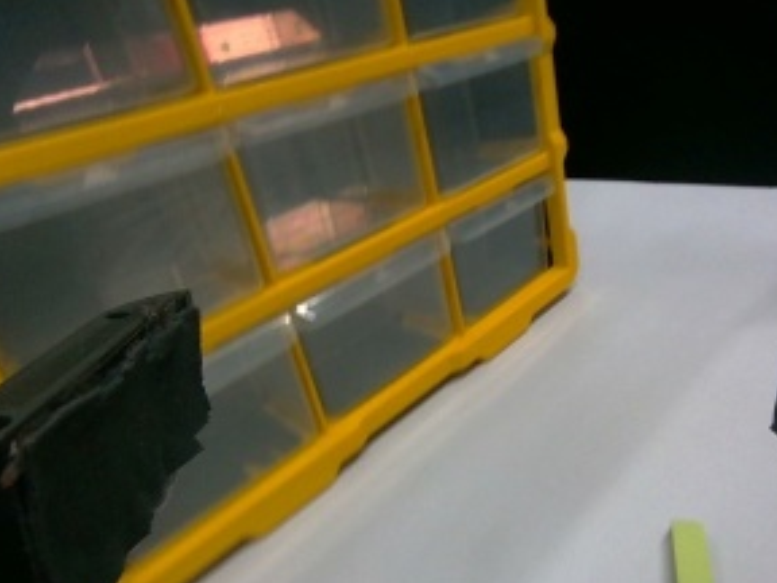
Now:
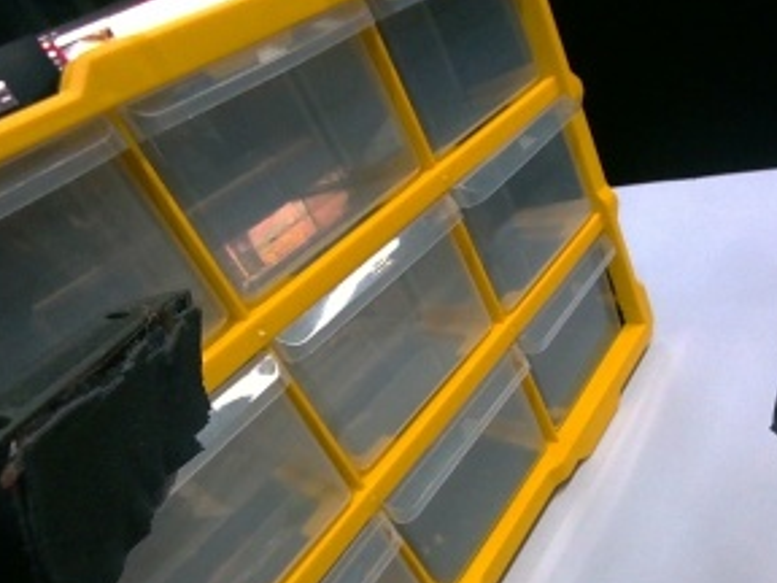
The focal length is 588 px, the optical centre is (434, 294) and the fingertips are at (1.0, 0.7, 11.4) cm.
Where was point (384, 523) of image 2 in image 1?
[286, 324]
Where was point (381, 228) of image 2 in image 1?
[347, 73]
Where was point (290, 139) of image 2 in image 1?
out of view
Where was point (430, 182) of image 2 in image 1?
[398, 55]
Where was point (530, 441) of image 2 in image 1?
[437, 331]
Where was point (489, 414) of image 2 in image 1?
[405, 272]
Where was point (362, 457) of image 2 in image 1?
[280, 260]
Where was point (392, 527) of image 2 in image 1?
[292, 328]
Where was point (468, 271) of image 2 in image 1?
[414, 147]
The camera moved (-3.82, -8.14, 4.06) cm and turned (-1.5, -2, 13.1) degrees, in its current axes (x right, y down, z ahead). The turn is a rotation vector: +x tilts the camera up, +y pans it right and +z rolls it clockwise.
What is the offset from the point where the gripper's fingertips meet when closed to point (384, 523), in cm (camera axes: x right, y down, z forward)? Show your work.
In image 1: (286, 324)
Lens distortion: small
Without the rotation = (286, 324) rotated by (1.5, 2, -13.1) degrees = (316, 339)
Parallax in y = 339 - 523 = -184 px
Pixels from centre = 339 - 294 = 45 px
Depth = (focal length * move down - pixels from centre * move ahead) / parallax = (588 * (-8.14) - 45 * 4.06) / (-184) = (-4786.32 - 182.7) / (-184) = -4969.02 / (-184) = 27.0 cm
Right of the camera = (x - centre x) * depth / focal length = (384 - 434) * 27.0 / 588 = -2.3 cm
Down from the camera = (y - centre y) * depth / focal length = (523 - 294) * 27.0 / 588 = 10.5 cm
From the fingertips = (right, down, depth) - fingertips = (-2.3, 10.5, 27.0) - (1.0, 0.7, 11.4) = (-3.3, 9.8, 15.6) cm
Is that point where the fingertips would close? no
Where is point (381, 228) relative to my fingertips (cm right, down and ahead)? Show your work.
In image 1: (347, 73)
Lens distortion: small
Without the rotation = (347, 73) rotated by (1.5, 2, -13.1) degrees = (317, 80)
Parallax in y = 80 - 228 = -148 px
Pixels from centre = 80 - 294 = -214 px
Depth = (focal length * move down - pixels from centre * move ahead) / parallax = (588 * (-8.14) - (-214) * 4.06) / (-148) = (-4786.32 - (-868.84)) / (-148) = -3917.48 / (-148) = 26.5 cm
Right of the camera = (x - centre x) * depth / focal length = (381 - 434) * 26.5 / 588 = -2.4 cm
Down from the camera = (y - centre y) * depth / focal length = (228 - 294) * 26.5 / 588 = -3.0 cm
From the fingertips = (right, down, depth) - fingertips = (-2.4, -3.0, 26.5) - (1.0, 0.7, 11.4) = (-3.4, -3.7, 15.1) cm
Is that point where the fingertips would close? no
